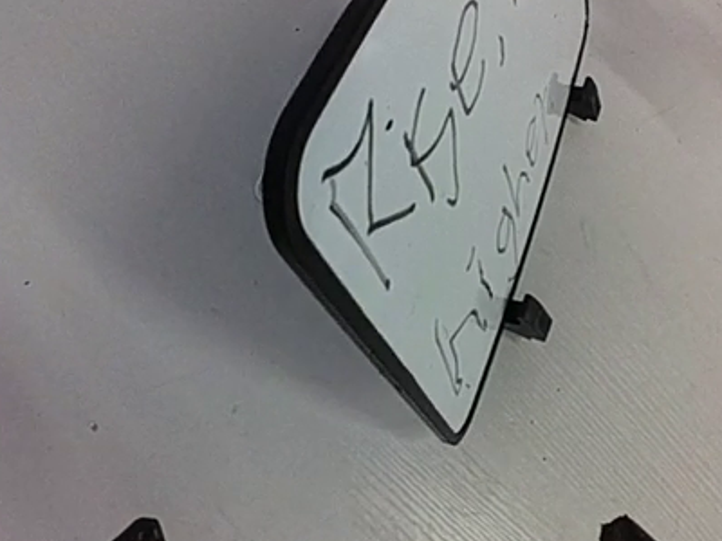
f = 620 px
Checking: how far is the spot at (336, 100) from my camera right now? 121 mm
Who's farther from the camera here, the spot at (475, 421) or the spot at (385, 305)? the spot at (475, 421)
Tell me how far into the scene the spot at (719, 312) sits, measured from the camera. 359 mm
depth of the spot at (623, 163) 378 mm
the depth at the spot at (663, 475)? 319 mm
